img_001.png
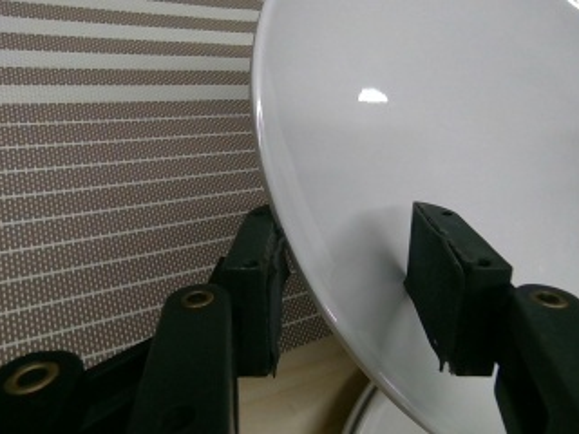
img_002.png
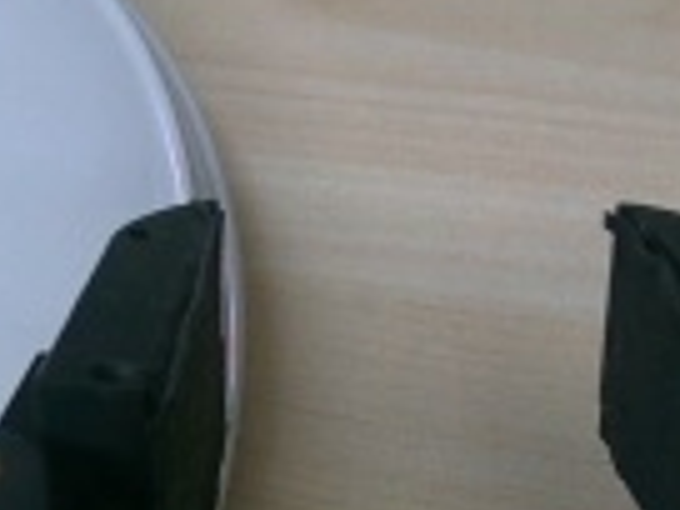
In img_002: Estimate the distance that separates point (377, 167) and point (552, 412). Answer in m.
0.048
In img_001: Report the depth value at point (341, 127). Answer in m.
0.101
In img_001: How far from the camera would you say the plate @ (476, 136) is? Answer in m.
0.135
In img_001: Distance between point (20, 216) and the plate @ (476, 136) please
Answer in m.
0.192
